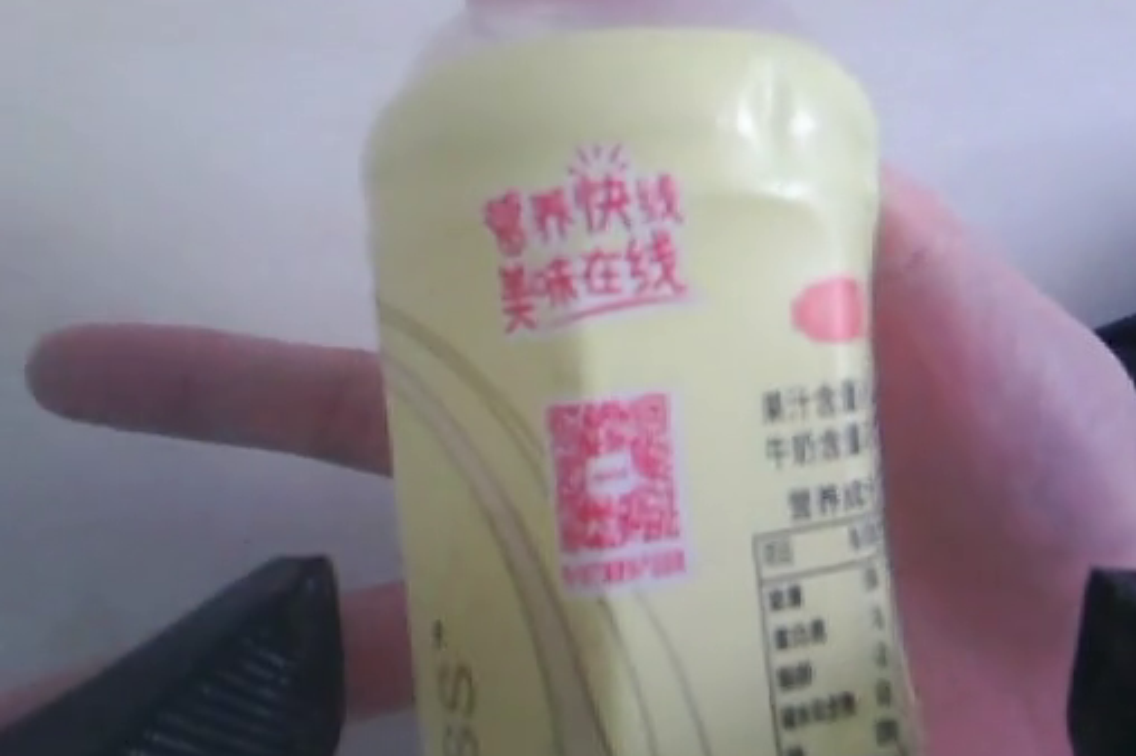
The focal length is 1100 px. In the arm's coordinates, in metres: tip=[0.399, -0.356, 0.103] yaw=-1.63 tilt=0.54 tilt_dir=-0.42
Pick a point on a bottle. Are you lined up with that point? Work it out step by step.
Bottle: at (622, 175)
Going straight down, the gripper lands at: (726, 644)
Offset right in the image ≈ -0.016 m
Offset up in the image ≈ 0.044 m
Image right, in the arm's axes = (cos(yaw), sin(yaw)) = (cos(-1.63), sin(-1.63)) = (-0.059, -0.998)
Image up, in the arm's axes = (-sin(yaw), cos(yaw)) = (0.998, -0.059)
Move = offset right × image right + offset up × image up = -0.016 × (-0.059, -0.998) + 0.044 × (0.998, -0.059) = (0.045, 0.013) m
Goal = tip + move = (0.399, -0.356) + (0.045, 0.013) = (0.444, -0.343) m
Length of the move = √(0.045² + 0.013²) = 0.047 m
Lined up (within 0.02 m)? 0.047 ≥ 0.02, so no
